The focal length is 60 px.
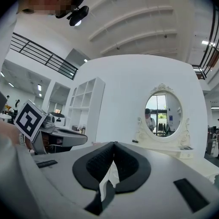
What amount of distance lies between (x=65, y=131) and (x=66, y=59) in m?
5.349

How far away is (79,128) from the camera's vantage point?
41.62 inches

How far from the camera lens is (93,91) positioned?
1106 millimetres

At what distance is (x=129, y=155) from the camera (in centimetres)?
7.1

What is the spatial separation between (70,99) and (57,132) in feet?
8.924

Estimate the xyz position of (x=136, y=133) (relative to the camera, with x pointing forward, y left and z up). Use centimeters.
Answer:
(72.9, -33.2, -29.5)

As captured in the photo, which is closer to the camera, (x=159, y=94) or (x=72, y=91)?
(x=159, y=94)

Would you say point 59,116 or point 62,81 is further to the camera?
point 62,81

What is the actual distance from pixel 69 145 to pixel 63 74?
3.862 meters

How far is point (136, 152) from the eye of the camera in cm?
7.3

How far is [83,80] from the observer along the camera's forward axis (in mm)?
2122

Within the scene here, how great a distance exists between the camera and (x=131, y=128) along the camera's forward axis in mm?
809

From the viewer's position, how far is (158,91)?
67.6cm

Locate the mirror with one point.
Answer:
(162,113)

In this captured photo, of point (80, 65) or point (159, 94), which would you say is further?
point (80, 65)

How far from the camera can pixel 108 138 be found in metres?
0.986

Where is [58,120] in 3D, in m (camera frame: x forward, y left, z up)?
(1.805, 1.643, -0.352)

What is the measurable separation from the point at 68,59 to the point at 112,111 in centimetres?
501.3
